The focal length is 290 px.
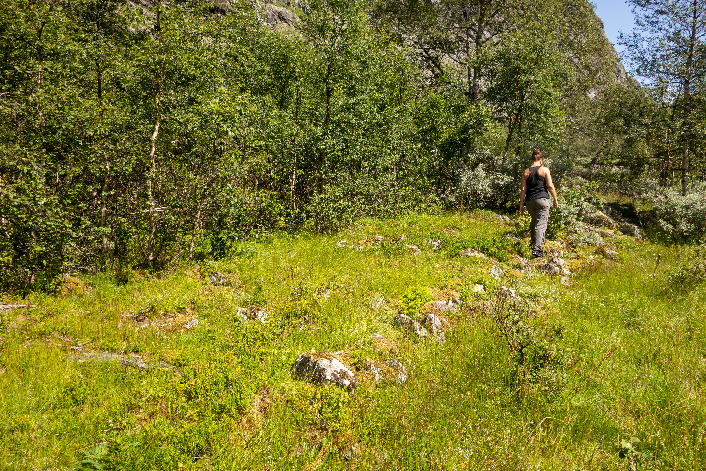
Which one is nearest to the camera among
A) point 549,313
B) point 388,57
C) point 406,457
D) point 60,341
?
point 406,457

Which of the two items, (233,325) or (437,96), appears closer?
(233,325)

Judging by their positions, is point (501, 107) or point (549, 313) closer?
point (549, 313)

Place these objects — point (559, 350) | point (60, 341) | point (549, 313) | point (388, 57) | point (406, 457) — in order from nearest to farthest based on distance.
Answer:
point (406, 457)
point (559, 350)
point (60, 341)
point (549, 313)
point (388, 57)

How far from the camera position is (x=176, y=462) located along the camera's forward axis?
214 centimetres

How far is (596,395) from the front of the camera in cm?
269

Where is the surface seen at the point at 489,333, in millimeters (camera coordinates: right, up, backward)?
(1861, -1338, -3928)

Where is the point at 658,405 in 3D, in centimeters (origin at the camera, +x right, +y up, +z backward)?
(278, -154, -262)

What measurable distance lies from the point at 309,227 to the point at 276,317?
666cm

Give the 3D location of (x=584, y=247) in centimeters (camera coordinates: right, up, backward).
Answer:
(716, -37, -894)

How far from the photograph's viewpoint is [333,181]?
12219 mm

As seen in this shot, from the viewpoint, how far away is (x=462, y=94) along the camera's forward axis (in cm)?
1620

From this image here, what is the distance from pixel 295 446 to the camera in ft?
7.93

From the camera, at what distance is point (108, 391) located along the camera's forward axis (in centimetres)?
291

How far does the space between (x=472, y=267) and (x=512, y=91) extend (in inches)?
491

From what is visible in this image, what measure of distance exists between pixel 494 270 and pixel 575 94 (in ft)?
101

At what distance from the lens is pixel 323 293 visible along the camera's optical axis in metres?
5.58

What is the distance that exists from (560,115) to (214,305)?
17560 mm

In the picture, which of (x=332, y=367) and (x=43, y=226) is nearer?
(x=332, y=367)

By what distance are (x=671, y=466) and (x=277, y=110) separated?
41.2 feet

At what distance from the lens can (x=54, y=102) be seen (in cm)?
580

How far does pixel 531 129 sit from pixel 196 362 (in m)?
18.0

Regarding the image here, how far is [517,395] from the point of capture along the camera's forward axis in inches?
111
